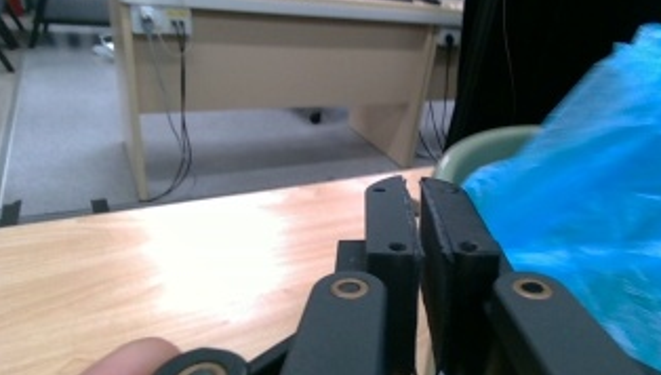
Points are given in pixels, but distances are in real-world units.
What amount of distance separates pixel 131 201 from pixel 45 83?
1.423m

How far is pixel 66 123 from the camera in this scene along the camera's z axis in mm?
2238

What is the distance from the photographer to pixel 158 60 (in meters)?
1.509

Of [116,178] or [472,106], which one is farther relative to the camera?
[116,178]

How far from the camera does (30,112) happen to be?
2280 mm

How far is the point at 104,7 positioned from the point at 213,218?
329.1cm

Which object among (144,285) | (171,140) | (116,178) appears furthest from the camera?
(171,140)

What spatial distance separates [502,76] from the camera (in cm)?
153.5

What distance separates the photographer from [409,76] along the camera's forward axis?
199.1 cm

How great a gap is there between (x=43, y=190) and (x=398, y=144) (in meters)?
1.471

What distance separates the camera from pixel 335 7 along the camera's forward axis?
1654 mm

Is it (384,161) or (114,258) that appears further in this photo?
(384,161)

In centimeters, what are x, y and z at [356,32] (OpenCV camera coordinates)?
(10.6, -59.7, 176.6)

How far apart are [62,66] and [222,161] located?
1.605 metres

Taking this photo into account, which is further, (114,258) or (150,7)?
(150,7)

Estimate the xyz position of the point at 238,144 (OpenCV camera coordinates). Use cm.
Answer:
(-43.4, -20.8, 225.4)

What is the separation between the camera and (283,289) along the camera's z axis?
403mm

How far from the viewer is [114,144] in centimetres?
209.7

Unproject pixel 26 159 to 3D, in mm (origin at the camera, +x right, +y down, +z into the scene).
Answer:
(-1180, -111, 1888)

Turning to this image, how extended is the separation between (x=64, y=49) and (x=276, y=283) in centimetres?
353.5

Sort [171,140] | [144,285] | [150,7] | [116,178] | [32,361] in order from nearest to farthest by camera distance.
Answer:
[32,361]
[144,285]
[150,7]
[116,178]
[171,140]

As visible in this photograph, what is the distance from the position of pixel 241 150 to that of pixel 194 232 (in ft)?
5.789

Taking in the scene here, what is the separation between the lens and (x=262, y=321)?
37.0 centimetres
